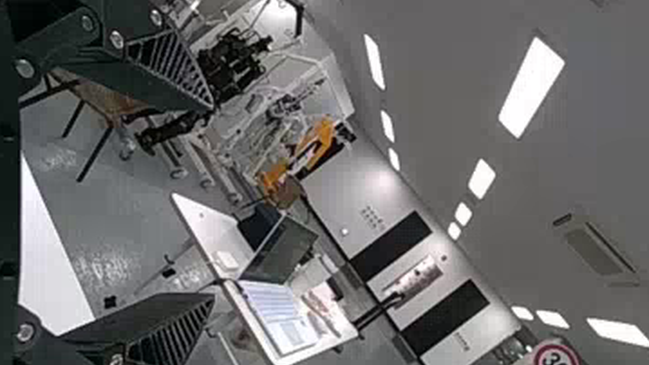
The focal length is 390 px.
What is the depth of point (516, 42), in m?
2.84
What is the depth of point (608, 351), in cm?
530.9
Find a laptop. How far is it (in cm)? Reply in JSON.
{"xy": [288, 241], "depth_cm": 124.2}
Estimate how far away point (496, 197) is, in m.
5.29
